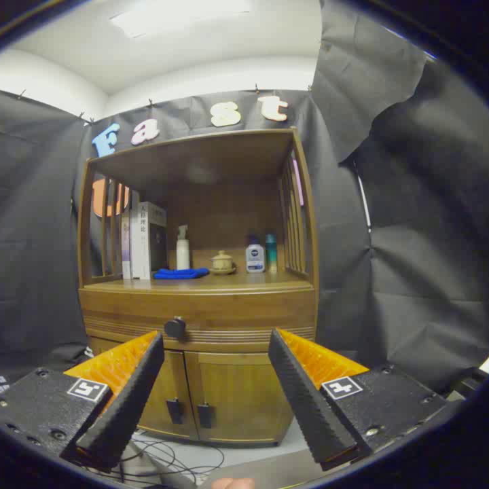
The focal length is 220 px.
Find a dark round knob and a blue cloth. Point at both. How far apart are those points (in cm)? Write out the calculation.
Dark round knob: pixel (176, 327), depth: about 38.2 cm
Blue cloth: pixel (194, 274), depth: about 73.1 cm
Difference in the image plane: about 6.8 cm
Depth difference = 73.1 - 38.2 = 34.9 cm
Straight-line distance = sqrt(difference in the image plane^2 + depth difference^2) = sqrt(6.8^2 + 34.9^2) = 35.6 cm
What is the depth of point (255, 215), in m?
0.917
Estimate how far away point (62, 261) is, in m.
1.031
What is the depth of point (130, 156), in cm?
55.8
